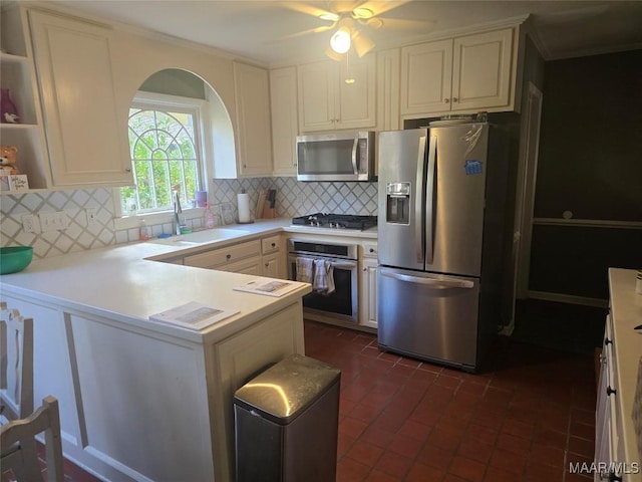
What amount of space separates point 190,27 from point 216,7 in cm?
44

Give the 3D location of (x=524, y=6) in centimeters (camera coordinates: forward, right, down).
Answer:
(245, 125, -144)

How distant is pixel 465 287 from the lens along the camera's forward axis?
2.67m

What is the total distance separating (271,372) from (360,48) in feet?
5.87

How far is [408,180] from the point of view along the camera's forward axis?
276cm

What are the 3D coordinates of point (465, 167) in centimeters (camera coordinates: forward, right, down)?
(254, 93, -47)

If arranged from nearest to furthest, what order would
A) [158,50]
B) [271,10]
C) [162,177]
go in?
[271,10] < [158,50] < [162,177]

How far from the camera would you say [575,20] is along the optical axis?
2.73 meters

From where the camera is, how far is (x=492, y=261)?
2.84 metres

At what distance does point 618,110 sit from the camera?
3576mm

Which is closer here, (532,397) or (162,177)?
(532,397)

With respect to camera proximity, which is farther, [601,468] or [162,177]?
[162,177]

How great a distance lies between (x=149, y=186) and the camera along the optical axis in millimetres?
3268

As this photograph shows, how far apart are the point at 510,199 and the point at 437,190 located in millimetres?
883

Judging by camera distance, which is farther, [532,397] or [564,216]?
[564,216]

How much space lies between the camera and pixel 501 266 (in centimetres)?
311

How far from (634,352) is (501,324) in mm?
2186

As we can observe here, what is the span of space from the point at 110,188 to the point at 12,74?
0.87 m

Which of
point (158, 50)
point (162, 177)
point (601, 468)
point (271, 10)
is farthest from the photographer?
point (162, 177)

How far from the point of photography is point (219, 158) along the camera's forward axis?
3680 mm

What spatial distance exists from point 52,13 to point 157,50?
0.71 metres

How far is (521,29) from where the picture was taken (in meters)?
2.68

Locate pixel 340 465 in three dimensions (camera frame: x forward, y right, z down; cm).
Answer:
(198, 10, 111)
